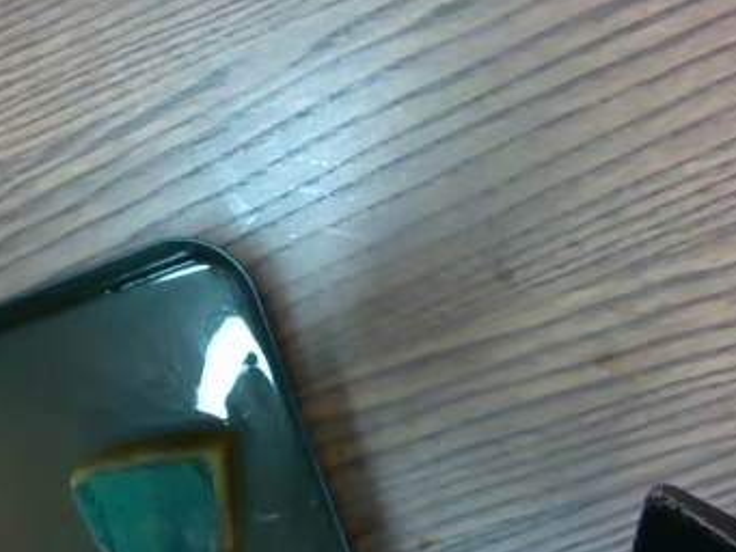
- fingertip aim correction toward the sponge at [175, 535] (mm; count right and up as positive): (-41, -109)
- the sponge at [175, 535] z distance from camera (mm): 234
